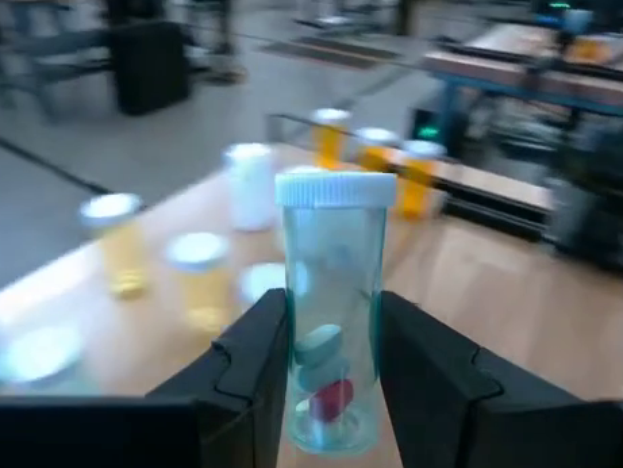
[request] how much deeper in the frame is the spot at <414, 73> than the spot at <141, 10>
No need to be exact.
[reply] 1.0 m
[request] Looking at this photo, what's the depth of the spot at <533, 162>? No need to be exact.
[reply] 2.3 m
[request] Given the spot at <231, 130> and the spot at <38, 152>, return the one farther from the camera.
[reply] the spot at <231, 130>
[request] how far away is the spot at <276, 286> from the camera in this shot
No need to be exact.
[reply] 0.2 m
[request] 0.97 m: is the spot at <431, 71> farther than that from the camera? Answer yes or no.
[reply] yes
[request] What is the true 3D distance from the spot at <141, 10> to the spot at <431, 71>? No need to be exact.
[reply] 2.7 m
